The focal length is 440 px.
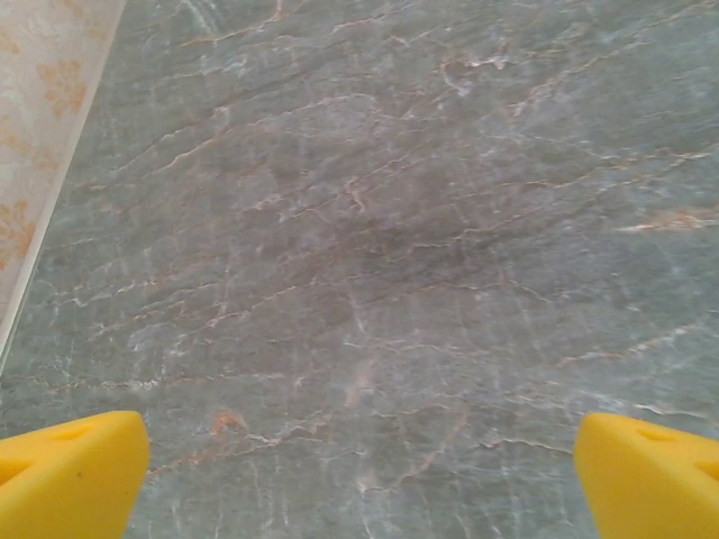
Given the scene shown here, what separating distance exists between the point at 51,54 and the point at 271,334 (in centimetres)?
34.4

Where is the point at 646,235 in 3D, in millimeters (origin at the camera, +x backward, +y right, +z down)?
(-200, 134, -16)

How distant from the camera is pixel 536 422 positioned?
0.192 meters

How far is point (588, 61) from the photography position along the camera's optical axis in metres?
0.232

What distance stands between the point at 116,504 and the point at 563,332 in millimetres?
182

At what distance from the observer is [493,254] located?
0.218 meters

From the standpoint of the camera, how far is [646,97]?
0.218 meters

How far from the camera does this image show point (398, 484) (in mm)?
201

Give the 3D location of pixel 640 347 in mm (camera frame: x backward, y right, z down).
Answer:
(-188, 123, 33)

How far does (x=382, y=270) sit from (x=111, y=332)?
0.569 feet

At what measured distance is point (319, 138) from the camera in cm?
26.7

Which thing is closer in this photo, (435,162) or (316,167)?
(435,162)

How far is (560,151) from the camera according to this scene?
22.3 centimetres

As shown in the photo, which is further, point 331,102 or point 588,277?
point 331,102

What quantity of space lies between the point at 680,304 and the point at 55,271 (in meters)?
0.362

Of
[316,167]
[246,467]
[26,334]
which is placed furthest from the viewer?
[26,334]

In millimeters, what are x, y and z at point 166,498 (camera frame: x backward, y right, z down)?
(-231, -99, 120)

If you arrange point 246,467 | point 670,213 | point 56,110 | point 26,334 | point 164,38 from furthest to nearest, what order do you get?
point 56,110 → point 164,38 → point 26,334 → point 246,467 → point 670,213

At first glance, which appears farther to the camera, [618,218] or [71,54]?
[71,54]

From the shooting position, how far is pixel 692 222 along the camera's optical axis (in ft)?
0.643

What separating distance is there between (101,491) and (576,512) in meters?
0.178

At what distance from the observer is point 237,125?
0.288 m

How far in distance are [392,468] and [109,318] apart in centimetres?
19.5
